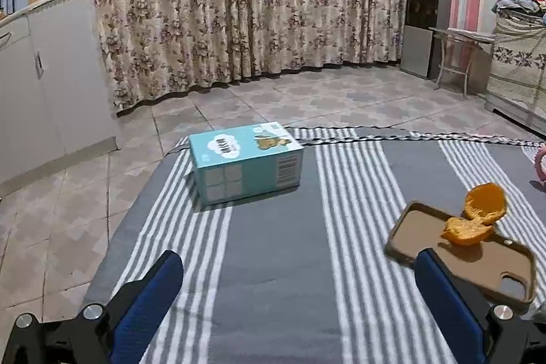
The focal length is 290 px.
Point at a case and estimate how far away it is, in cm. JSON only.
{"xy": [462, 257], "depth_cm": 21.0}
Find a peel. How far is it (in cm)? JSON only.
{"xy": [478, 214], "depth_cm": 23.6}
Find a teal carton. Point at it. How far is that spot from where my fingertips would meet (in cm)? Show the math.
Where the fingertips would meet: pixel (296, 247), depth ≈ 13.1 cm
Teal carton: pixel (246, 161), depth ≈ 26.2 cm
Ahead = object depth − fingertip depth = 26.2 − 13.1 = 13.1 cm
Right of the fingertips ≈ -4.6 cm
Down from the fingertips ≈ -4.6 cm
Straight-line distance = √(ahead² + right² + down²) = √(13.1² + (-4.6)² + (-4.6)²) = 14.6 cm
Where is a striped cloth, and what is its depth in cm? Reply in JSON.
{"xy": [278, 318], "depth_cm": 17.5}
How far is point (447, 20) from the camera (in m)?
2.22
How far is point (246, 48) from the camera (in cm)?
205.2
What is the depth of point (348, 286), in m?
0.20
